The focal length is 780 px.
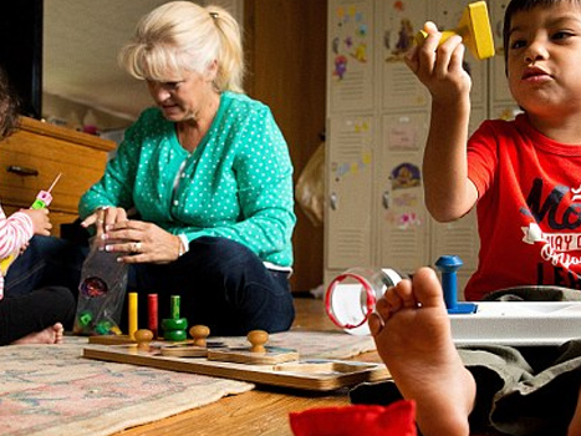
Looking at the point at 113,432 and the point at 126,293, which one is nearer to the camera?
the point at 113,432

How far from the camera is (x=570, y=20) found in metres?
0.92

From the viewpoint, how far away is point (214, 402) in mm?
922

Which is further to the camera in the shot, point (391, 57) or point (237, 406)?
point (391, 57)

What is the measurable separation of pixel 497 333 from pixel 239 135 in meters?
1.06

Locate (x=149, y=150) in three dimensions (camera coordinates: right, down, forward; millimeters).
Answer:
(-327, -158, 1828)

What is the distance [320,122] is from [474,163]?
3164 mm

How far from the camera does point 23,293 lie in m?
1.77

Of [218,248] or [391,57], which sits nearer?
[218,248]

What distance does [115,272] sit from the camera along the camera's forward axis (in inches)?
66.9

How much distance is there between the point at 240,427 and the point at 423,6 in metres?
3.06

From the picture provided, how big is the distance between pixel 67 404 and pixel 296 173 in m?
3.33

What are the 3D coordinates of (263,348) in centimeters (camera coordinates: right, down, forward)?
(-4, 19, 113)

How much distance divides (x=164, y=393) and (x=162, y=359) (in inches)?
8.4

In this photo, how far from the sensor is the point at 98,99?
8.83 metres

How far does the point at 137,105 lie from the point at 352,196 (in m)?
6.08

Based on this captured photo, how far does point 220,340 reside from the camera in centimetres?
155

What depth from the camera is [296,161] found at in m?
4.13

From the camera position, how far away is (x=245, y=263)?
64.6 inches

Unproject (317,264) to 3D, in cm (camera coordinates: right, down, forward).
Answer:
(14, 24, 401)

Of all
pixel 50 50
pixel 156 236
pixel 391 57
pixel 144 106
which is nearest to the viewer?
pixel 156 236

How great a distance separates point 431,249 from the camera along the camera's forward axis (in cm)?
350

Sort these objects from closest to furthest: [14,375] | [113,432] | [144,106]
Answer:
[113,432] < [14,375] < [144,106]
